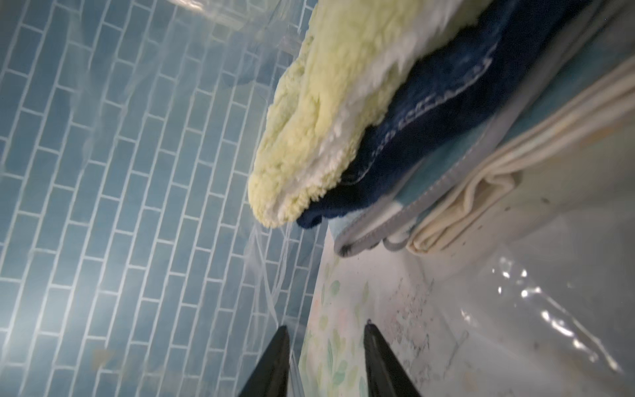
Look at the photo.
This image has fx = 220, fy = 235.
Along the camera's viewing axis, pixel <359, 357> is 292 millimeters out.
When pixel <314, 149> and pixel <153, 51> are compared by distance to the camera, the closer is pixel <314, 149>.
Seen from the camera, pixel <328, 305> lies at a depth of 435 millimeters.
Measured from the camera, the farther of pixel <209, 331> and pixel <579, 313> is pixel <209, 331>.
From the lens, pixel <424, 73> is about 102 millimeters away.
